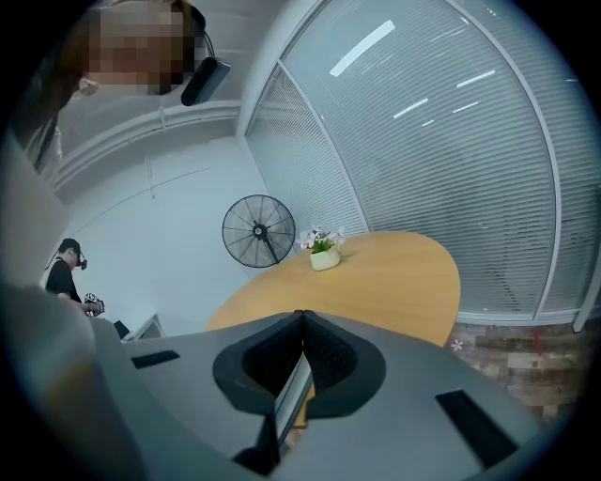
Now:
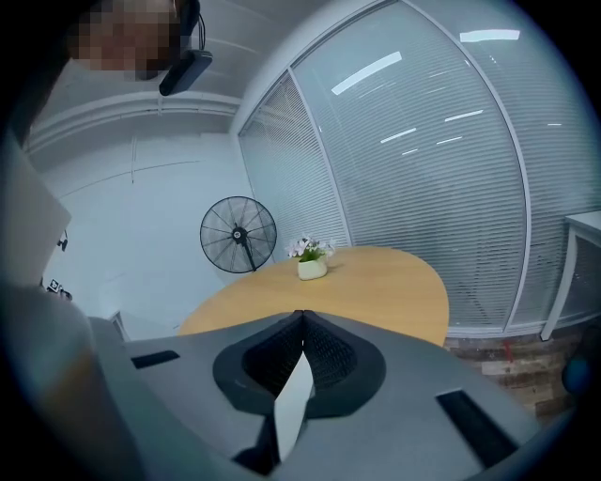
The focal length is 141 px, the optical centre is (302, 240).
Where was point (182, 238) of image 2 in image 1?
[207, 240]
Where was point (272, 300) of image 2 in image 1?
[288, 292]
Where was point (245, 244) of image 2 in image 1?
[266, 239]
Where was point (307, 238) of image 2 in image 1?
[317, 229]
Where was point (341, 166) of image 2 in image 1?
[348, 150]
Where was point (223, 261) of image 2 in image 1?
[248, 258]
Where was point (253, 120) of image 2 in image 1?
[256, 118]
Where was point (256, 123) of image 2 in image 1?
[260, 120]
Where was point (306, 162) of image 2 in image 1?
[313, 152]
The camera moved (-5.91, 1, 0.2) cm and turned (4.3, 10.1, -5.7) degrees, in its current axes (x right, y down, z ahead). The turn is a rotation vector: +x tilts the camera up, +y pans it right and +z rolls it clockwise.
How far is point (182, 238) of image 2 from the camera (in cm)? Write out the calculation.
Same point in image 1: (207, 240)
Lens distortion: too large to triangulate
Estimated depth: about 127.4 cm
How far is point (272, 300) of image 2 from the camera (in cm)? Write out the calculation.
Same point in image 1: (288, 292)
Lens distortion: small
With the camera's turn undone = (288, 292) rotated by (-4.3, -10.1, 5.7) degrees = (255, 304)
Parallax in x = 255 - 272 = -17 px
Pixels from centre = 255 - 302 = -47 px
Depth = (focal length * move right - pixels from centre * move ahead) / parallax = (141 * (-5.91) - (-47) * 0.2) / (-17) = (-833.31 - (-9.4)) / (-17) = -823.91 / (-17) = 48.5 cm
